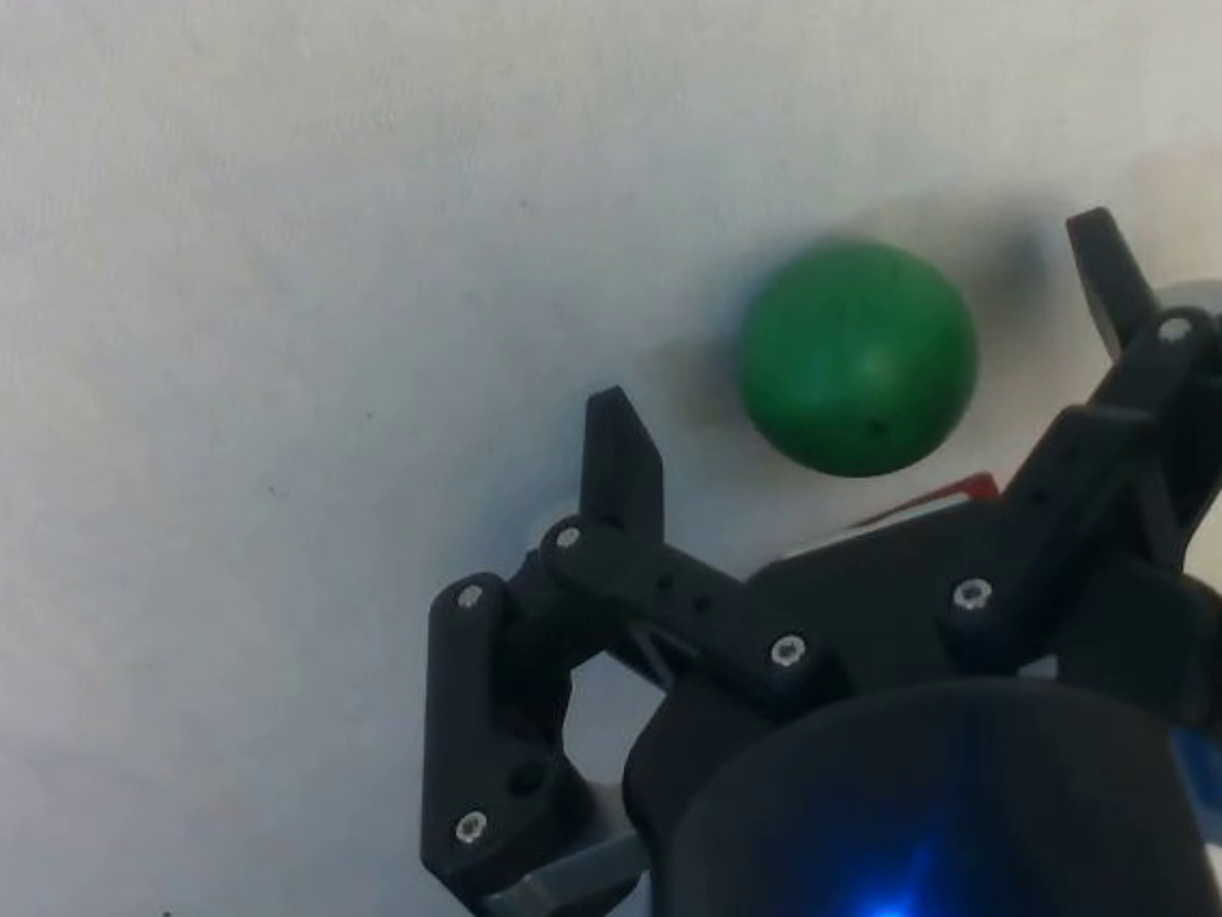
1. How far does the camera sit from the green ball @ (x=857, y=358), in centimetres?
22.2
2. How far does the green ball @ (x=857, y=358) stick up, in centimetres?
4.4
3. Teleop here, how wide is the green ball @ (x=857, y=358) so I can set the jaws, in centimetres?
4.2
